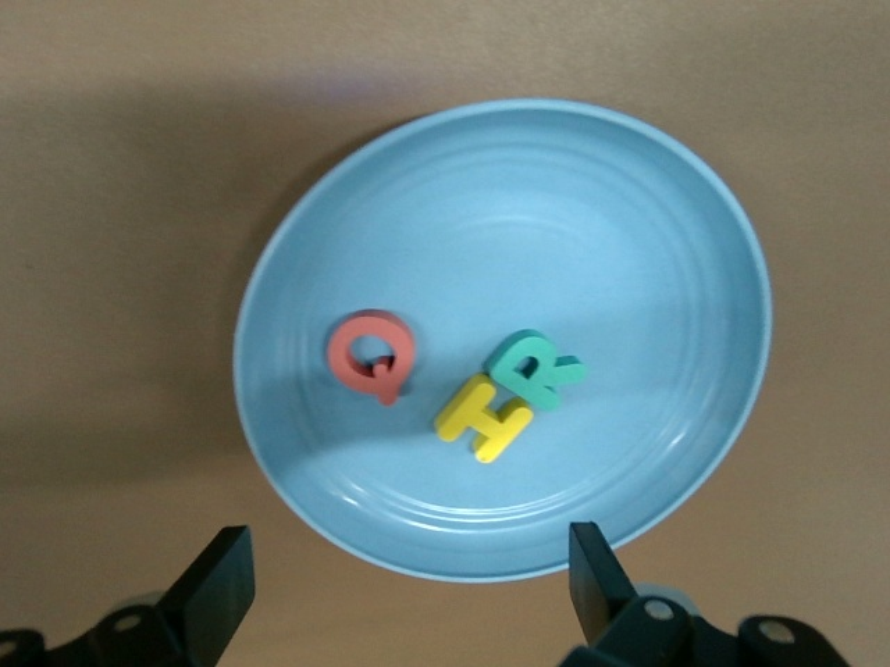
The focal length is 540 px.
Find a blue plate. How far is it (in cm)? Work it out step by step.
Pixel: (696, 252)
Edge pixels: (248, 441), (755, 238)
Size in pixels = √((755 − 248)² + (441 − 238)²) = 546 px
Physical size ≈ 18.9 cm
Depth = focal length × physical size / size in pixels = 540 × 18.9 / 546 = 18.7 cm
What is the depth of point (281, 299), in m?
0.18
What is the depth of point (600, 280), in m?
0.20
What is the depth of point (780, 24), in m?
0.18
